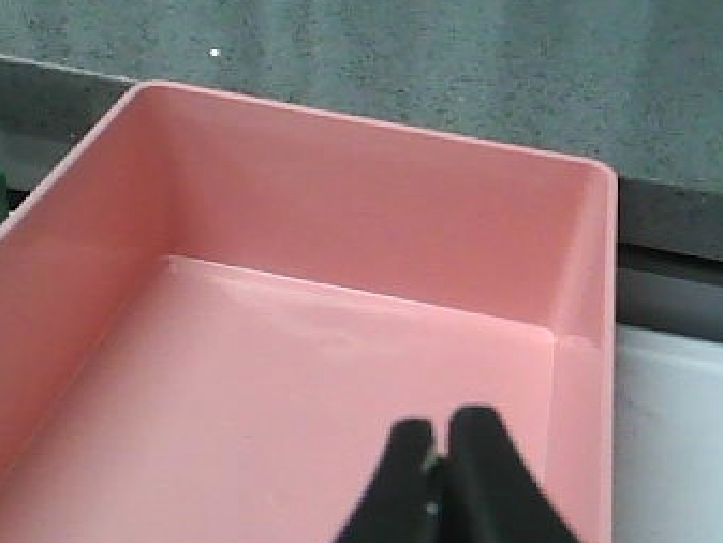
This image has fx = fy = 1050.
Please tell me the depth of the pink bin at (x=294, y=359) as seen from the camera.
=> It's roughly 51.5 cm from the lens.
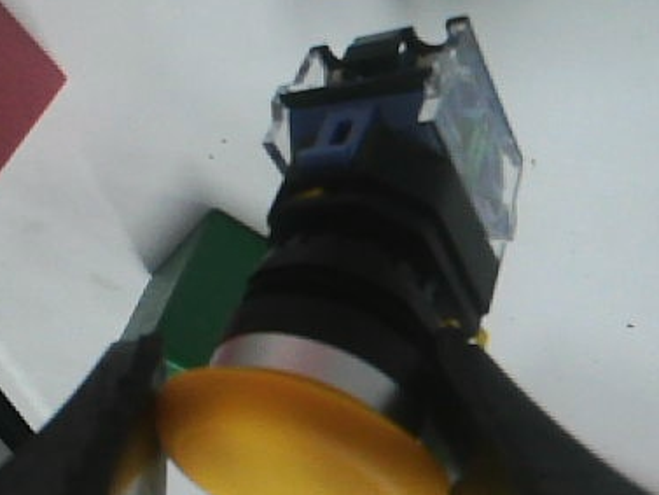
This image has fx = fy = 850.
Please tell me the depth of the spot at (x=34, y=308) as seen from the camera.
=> It's roughly 31.4 cm from the lens.
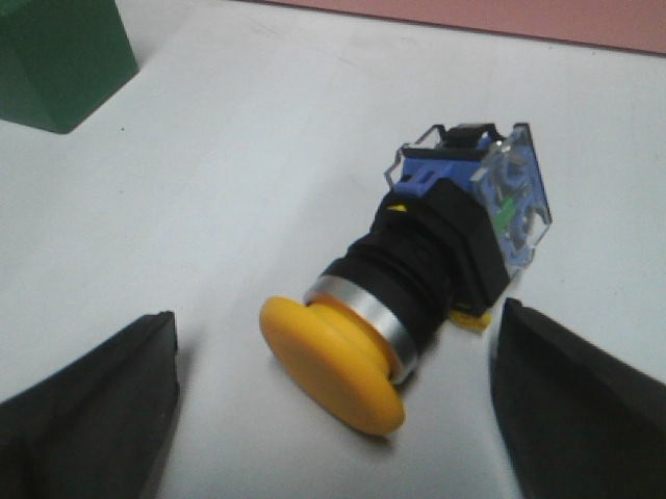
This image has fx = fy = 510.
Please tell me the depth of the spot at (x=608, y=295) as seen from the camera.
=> It's roughly 14.5 cm from the lens.
